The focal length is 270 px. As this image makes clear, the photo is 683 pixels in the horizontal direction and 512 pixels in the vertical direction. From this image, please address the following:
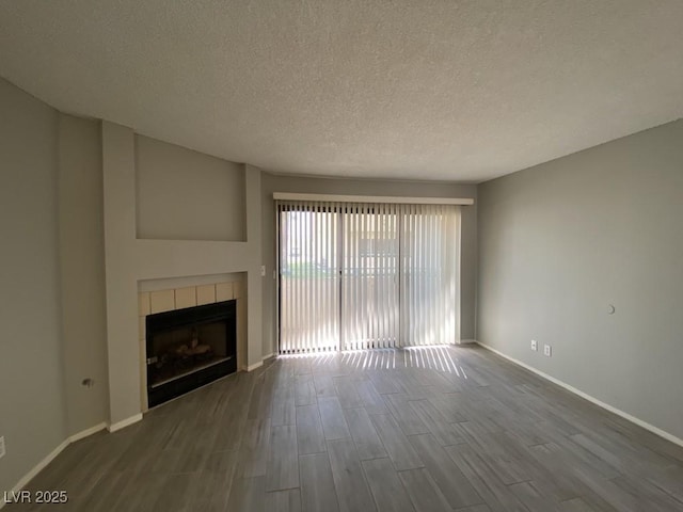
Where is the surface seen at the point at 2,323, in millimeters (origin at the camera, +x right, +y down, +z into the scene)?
(-1965, 393, 1570)

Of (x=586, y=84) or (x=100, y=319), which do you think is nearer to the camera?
(x=586, y=84)

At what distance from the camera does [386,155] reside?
2854mm

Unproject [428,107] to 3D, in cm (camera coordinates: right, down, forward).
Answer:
(60, -102, 186)

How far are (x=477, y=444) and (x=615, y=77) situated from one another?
8.34ft

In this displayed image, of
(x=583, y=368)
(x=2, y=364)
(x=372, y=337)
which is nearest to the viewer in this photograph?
(x=2, y=364)

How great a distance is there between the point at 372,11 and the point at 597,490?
2897 millimetres

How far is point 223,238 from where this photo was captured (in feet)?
10.1

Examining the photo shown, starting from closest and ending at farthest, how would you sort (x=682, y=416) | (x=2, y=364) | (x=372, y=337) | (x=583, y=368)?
(x=2, y=364), (x=682, y=416), (x=583, y=368), (x=372, y=337)

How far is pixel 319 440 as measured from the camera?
210 cm

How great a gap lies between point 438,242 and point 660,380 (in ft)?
8.31

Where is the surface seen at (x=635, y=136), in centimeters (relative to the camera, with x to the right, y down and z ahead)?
(250, -102, 230)

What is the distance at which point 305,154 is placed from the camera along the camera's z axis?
9.24 feet

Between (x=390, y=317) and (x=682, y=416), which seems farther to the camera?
(x=390, y=317)

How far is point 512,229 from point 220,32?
372 centimetres

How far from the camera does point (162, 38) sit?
1.26 meters

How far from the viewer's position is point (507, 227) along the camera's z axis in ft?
12.0

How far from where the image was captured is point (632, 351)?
92.4 inches

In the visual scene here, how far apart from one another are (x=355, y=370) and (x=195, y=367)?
1.81 metres

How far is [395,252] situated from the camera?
157 inches

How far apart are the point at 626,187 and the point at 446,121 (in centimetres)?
179

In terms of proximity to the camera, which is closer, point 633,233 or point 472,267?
point 633,233

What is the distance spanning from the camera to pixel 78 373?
2072mm
